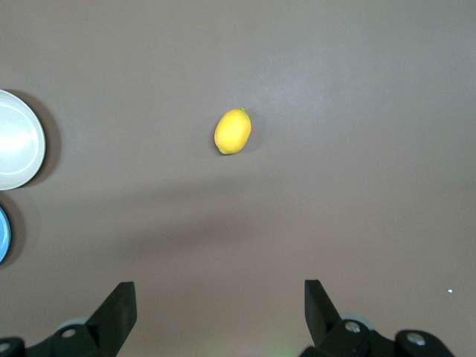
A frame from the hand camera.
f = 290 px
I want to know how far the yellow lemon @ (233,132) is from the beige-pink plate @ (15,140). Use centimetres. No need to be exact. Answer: 44 centimetres.
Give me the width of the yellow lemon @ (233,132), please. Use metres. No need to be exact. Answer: 0.08 metres.
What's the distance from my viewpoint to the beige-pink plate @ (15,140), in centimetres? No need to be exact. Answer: 57 centimetres.
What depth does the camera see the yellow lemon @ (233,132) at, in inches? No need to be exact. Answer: 20 inches.
